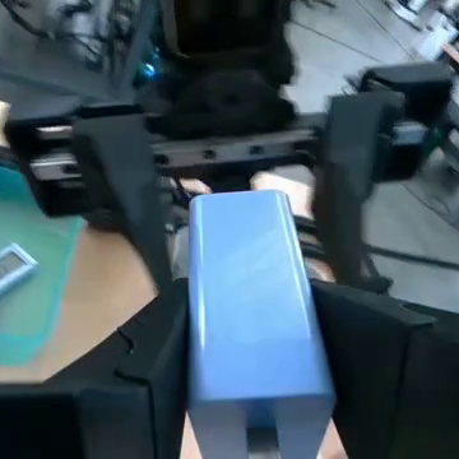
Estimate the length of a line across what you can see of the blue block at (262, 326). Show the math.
Physical span ≈ 5.4 cm
Edge pixels: (262, 191), (262, 427)
Span in pixels = 427 - 191 = 236 px
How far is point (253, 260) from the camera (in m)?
0.091
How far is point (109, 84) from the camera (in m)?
1.831
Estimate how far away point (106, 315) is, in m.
0.444
